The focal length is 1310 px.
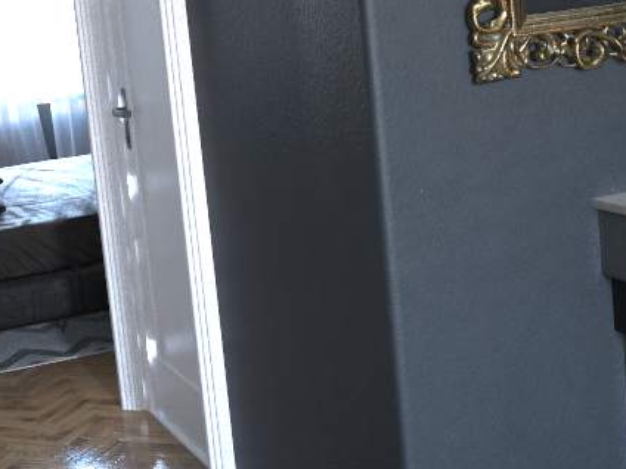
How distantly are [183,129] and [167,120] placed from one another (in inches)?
14.6

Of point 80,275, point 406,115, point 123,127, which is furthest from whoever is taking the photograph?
point 80,275

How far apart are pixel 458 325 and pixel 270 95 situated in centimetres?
74

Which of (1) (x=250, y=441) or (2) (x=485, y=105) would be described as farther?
(1) (x=250, y=441)

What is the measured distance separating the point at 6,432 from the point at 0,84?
12.2 ft

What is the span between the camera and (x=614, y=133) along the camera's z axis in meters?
2.90

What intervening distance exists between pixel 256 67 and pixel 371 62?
616 mm

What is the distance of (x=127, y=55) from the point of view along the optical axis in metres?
4.31

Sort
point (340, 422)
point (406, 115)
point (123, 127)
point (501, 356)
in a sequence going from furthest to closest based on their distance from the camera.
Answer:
1. point (123, 127)
2. point (340, 422)
3. point (501, 356)
4. point (406, 115)

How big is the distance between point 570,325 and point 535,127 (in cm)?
45

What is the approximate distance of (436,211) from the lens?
275cm

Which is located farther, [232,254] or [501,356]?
[232,254]

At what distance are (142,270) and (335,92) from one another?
6.25ft

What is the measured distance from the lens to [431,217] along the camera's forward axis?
2747 mm

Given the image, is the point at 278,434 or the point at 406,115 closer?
the point at 406,115

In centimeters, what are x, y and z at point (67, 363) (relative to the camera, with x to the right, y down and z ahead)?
(-101, 53, 537)

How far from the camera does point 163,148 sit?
13.5 ft

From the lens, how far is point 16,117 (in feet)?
26.2

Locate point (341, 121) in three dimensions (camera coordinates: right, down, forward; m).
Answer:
(0.06, -0.24, 2.80)

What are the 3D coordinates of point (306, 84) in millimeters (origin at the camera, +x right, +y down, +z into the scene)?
(-15, -337, 2936)

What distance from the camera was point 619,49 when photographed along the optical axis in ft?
9.34

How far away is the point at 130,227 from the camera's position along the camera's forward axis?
15.0 ft

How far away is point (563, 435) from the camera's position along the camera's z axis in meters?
2.97
